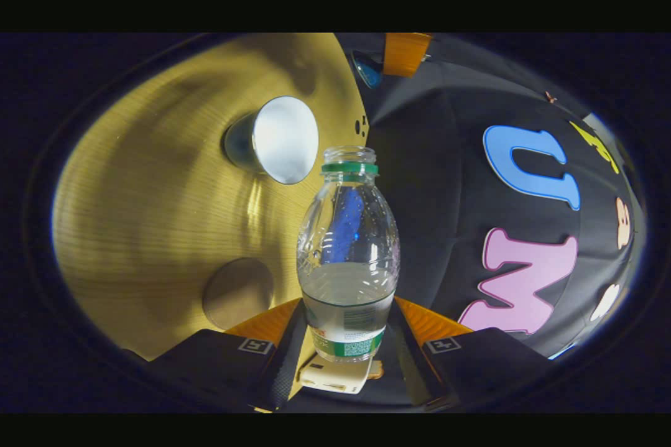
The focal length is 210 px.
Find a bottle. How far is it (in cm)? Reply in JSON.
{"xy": [347, 242], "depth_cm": 10.3}
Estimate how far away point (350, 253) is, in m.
0.103
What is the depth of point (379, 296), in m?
0.111
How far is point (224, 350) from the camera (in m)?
0.065
